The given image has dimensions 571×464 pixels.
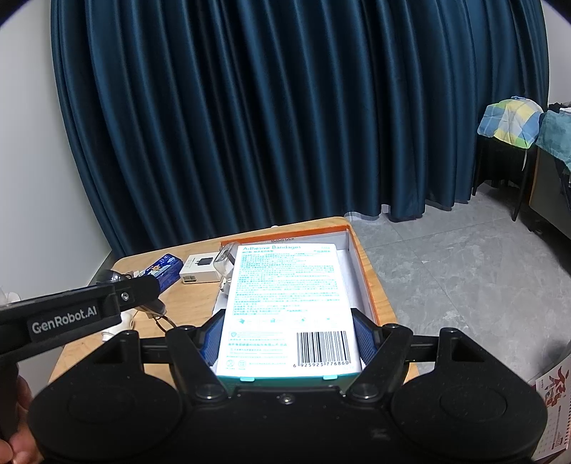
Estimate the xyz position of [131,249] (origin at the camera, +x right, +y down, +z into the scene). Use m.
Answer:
(-0.667, -0.002, 1.009)

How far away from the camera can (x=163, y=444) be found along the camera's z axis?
3.7 centimetres

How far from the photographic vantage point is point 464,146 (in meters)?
0.974

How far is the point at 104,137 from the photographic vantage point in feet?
2.628

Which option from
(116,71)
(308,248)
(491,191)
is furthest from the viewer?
(491,191)

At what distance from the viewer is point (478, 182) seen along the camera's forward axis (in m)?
1.164

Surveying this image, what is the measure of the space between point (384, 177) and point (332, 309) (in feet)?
3.662

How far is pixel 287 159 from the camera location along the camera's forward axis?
101.2 centimetres

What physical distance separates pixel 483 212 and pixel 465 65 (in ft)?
2.398

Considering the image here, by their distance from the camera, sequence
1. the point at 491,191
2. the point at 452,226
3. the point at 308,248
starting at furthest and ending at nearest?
the point at 491,191
the point at 452,226
the point at 308,248

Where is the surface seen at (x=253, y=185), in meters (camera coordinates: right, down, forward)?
(-0.128, -0.251, 1.005)

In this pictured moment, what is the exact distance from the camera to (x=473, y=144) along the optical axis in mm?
966

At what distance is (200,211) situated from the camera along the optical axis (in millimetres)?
1068

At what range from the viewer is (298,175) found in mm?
1044

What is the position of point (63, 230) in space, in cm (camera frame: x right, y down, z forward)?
(-99.7, -9.0, 87.8)

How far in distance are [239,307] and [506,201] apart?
1.631 m

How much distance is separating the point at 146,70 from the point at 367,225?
112.1 cm

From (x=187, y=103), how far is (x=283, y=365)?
100.3 cm

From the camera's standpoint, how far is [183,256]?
0.513 metres

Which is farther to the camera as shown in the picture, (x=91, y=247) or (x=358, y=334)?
(x=91, y=247)

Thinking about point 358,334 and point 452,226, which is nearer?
point 358,334

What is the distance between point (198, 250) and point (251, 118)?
62.6 centimetres

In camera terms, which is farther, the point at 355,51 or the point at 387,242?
the point at 387,242
